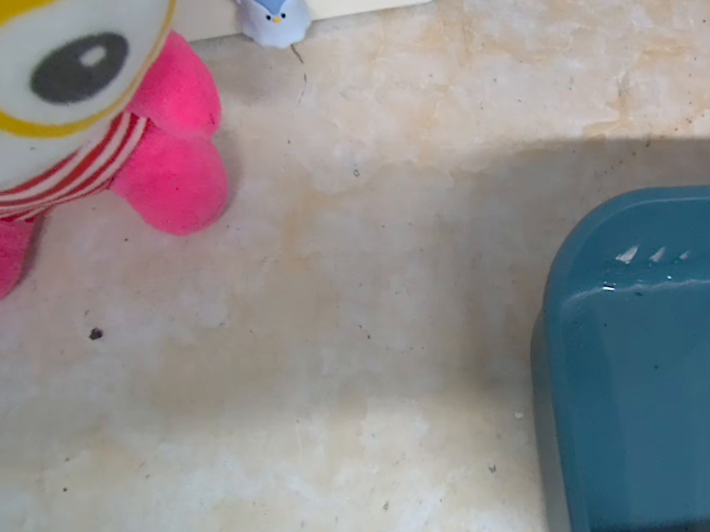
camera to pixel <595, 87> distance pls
It's about 27.6 cm away.
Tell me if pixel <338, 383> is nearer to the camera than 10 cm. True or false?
false
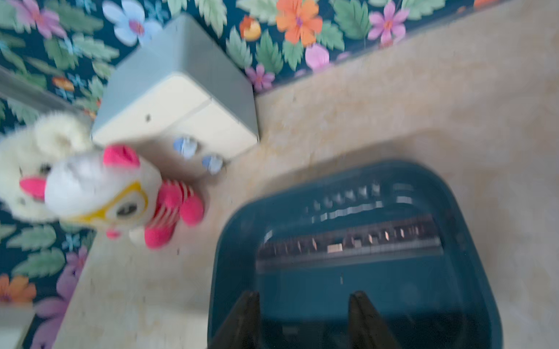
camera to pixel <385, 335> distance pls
It's about 7.1 cm away.
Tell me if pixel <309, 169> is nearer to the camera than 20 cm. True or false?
false
